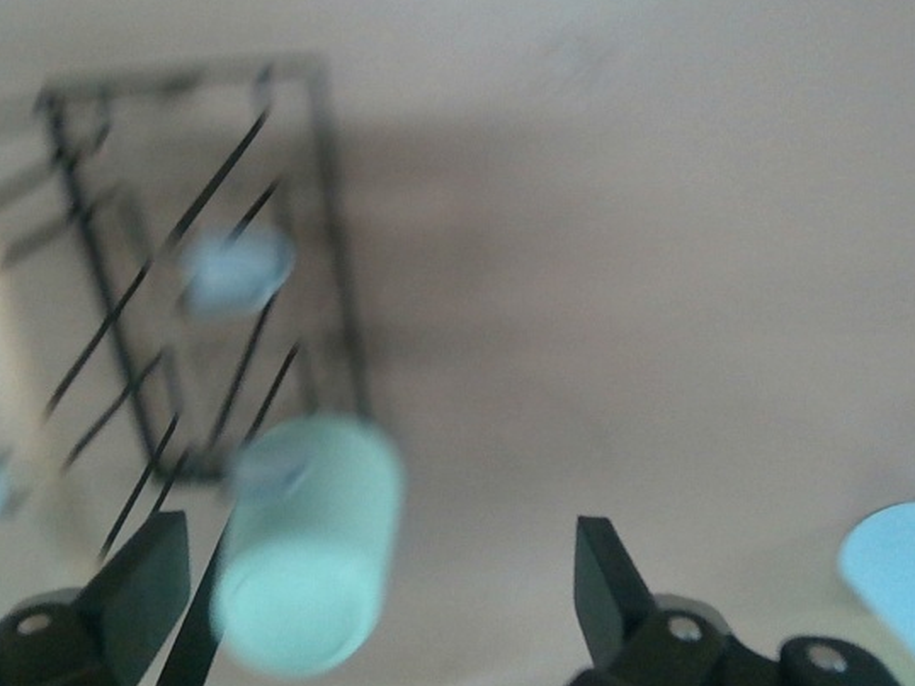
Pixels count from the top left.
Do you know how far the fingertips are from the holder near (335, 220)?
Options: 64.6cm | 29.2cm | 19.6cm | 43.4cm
19.6cm
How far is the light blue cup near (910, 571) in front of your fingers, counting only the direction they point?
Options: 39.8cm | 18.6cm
18.6cm
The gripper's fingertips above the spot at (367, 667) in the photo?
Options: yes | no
yes
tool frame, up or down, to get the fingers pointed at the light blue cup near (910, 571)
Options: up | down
down
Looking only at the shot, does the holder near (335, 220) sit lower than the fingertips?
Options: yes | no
no
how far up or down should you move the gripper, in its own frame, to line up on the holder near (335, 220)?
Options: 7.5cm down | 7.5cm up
7.5cm up
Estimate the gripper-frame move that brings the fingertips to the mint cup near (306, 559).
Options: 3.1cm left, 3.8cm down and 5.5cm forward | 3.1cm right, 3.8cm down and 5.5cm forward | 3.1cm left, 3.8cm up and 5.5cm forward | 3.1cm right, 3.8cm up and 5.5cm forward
3.1cm left, 3.8cm down and 5.5cm forward
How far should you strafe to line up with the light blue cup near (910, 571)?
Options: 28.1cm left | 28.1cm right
28.1cm right
